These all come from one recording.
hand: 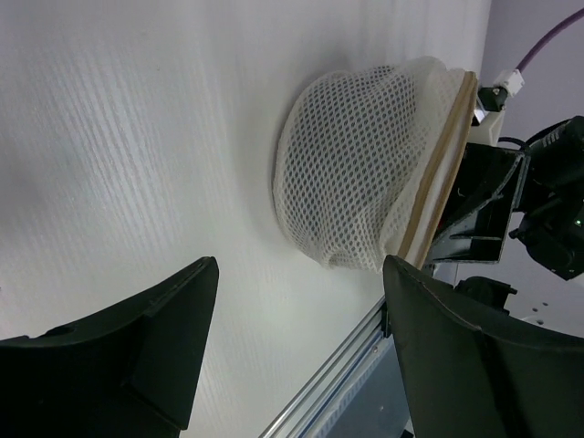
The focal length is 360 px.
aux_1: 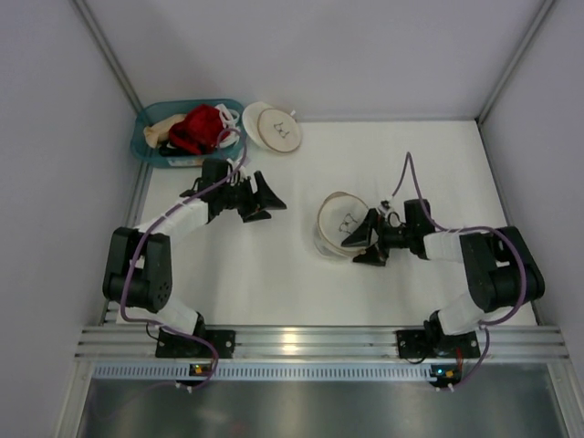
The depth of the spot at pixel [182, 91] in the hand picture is 202 millimeters.
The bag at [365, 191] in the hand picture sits 234 millimeters from the camera.
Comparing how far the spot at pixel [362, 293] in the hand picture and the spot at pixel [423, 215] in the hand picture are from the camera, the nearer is the spot at pixel [423, 215] in the hand picture.
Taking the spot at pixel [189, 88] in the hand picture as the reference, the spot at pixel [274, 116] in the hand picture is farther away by 59 millimeters.
